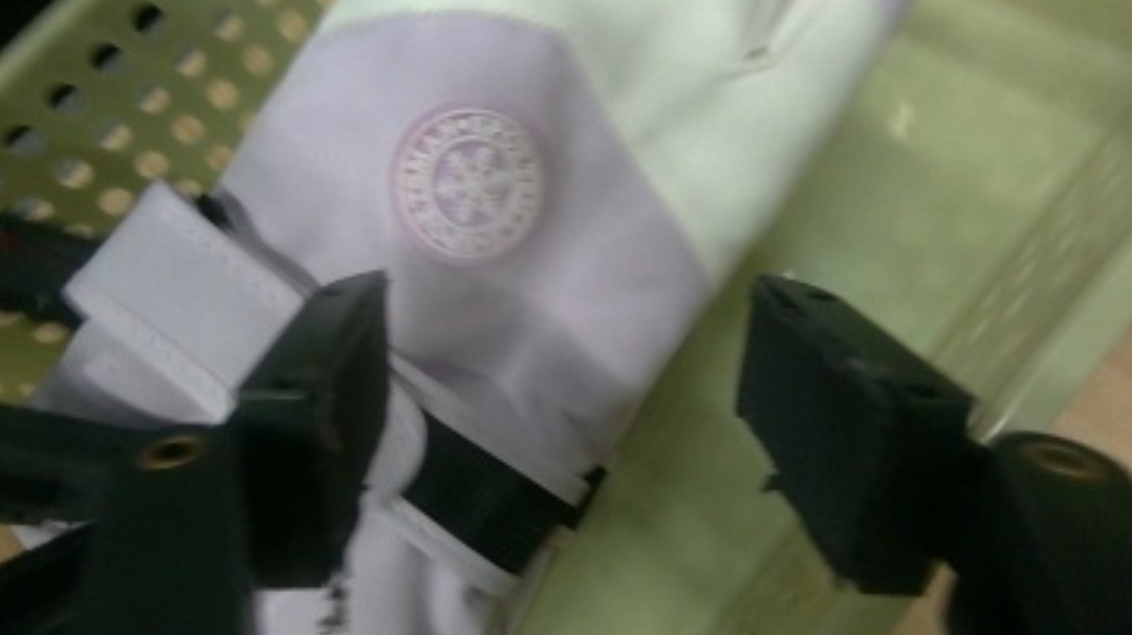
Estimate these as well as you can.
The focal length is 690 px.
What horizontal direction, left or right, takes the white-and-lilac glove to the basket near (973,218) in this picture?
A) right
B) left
A
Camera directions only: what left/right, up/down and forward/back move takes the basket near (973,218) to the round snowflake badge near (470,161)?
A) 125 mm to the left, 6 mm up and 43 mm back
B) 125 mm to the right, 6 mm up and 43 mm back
A
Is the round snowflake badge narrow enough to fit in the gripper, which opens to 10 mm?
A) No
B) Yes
A
